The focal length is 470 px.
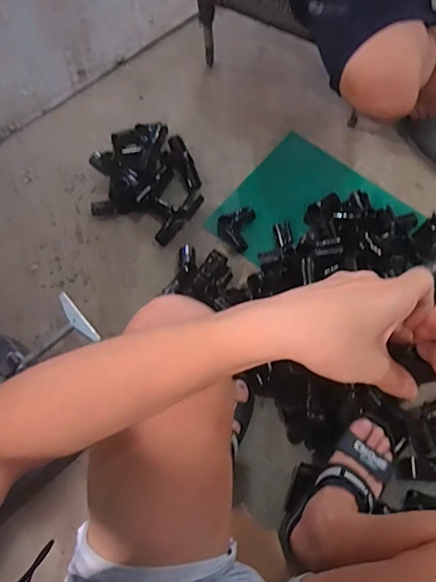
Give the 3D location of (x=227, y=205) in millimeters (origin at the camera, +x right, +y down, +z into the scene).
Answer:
(19, -178, 997)

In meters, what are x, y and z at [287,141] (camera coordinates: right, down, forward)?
(0.151, -0.327, 1.056)

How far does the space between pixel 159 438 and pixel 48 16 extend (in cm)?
114.5

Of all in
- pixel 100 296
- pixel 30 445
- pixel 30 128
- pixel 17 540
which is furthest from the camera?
pixel 30 128

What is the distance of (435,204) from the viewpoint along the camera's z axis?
103.3 centimetres

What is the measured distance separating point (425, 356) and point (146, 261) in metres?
0.69

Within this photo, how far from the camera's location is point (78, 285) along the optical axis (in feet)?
3.06

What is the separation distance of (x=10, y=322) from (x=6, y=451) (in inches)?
25.09

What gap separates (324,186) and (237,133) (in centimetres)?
23.5

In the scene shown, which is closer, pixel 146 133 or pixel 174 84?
pixel 146 133

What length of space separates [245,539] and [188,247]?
1.775 feet

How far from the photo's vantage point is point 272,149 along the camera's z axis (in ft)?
3.50

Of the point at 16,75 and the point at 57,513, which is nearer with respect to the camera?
the point at 57,513

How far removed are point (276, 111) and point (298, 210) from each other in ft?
0.89

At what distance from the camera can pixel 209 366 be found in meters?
0.32

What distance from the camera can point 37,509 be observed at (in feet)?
2.49

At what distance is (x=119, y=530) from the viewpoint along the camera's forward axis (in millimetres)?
462

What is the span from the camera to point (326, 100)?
1.10 meters

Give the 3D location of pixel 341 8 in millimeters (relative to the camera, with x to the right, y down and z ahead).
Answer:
(190, -434, 755)

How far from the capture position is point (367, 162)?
1.06 m

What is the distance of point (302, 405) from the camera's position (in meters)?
0.79

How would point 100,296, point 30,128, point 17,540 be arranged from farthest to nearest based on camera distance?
point 30,128 → point 100,296 → point 17,540

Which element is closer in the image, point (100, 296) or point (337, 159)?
point (100, 296)
